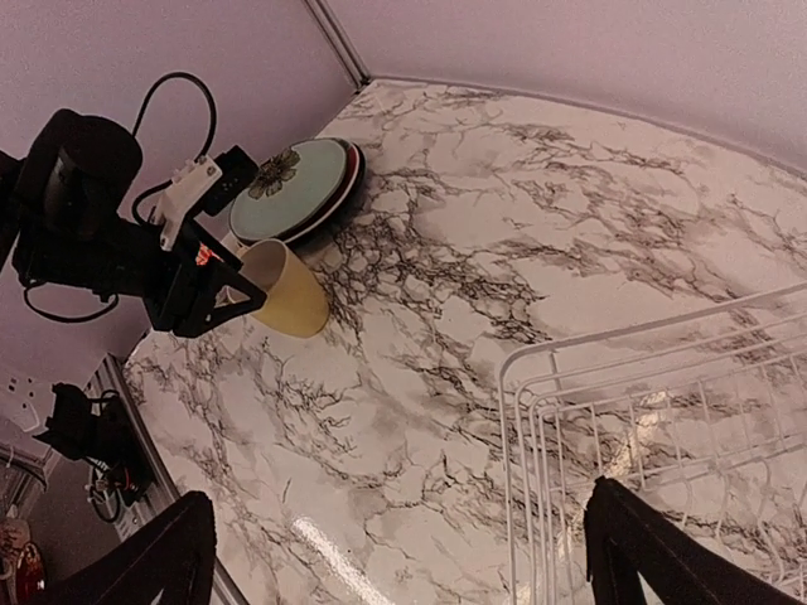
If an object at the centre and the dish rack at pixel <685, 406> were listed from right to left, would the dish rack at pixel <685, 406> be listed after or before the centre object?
before
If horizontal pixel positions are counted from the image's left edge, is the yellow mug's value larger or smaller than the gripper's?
smaller
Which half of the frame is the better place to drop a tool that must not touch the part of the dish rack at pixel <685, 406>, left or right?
left
